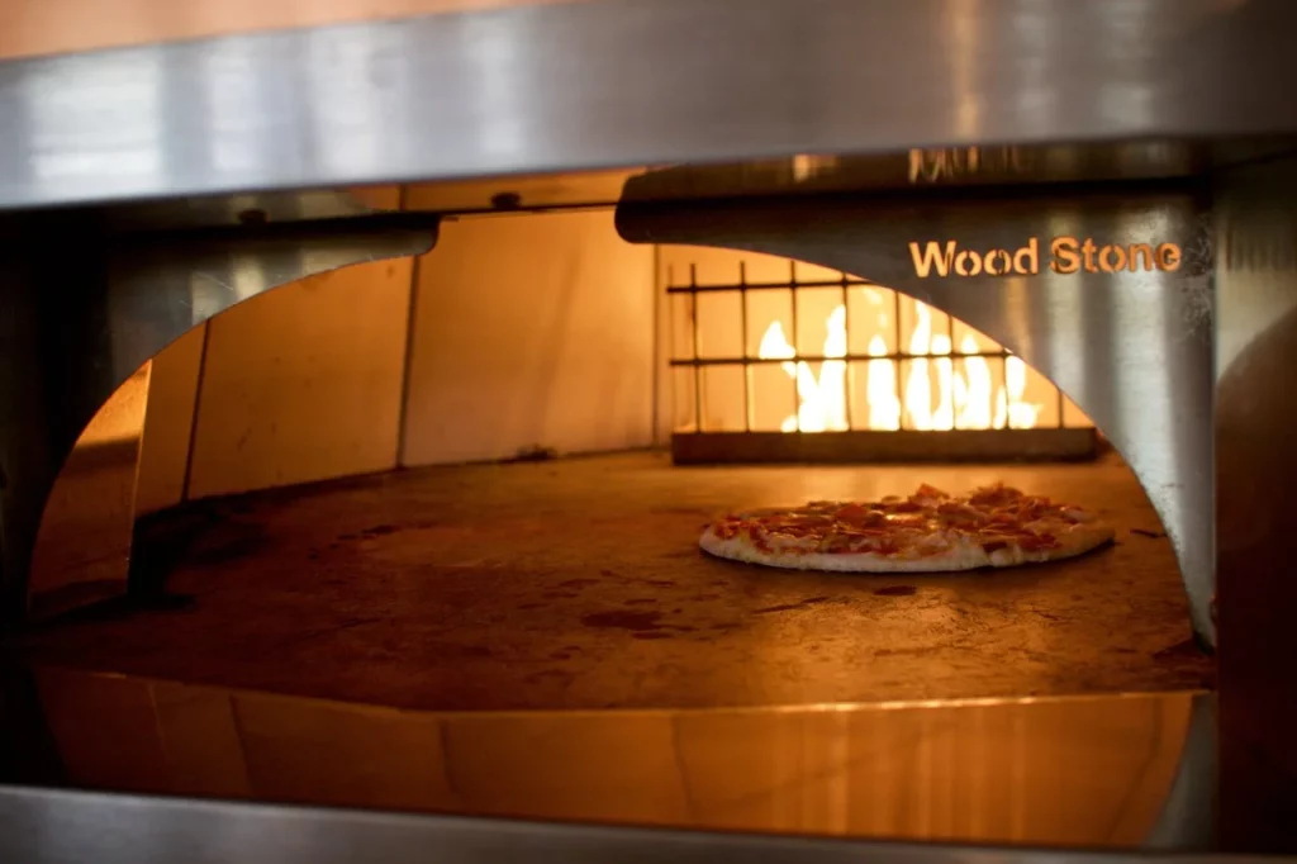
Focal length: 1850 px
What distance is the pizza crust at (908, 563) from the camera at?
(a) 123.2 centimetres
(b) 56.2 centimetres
a
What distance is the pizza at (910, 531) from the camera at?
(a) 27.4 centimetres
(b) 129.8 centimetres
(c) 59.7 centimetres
b
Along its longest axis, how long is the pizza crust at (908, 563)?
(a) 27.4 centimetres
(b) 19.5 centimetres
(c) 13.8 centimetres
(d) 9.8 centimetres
a
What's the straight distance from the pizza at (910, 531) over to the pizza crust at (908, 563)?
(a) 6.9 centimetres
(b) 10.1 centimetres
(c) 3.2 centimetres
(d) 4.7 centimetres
a
